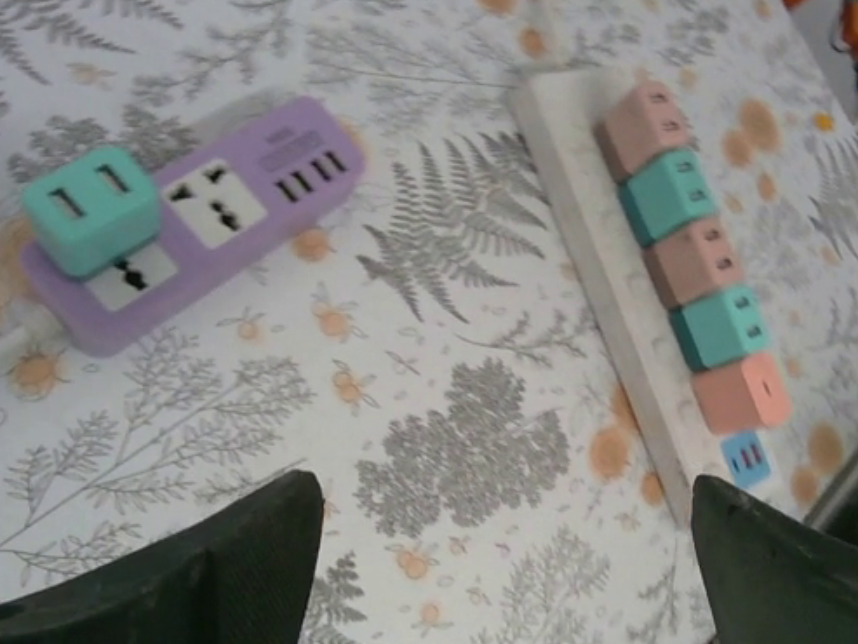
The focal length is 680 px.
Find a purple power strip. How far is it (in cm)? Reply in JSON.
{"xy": [254, 188], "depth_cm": 31.8}
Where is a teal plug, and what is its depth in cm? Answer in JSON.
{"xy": [93, 211], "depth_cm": 24.3}
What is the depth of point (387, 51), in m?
0.402
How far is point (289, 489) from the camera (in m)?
0.130
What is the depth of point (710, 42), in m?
0.545
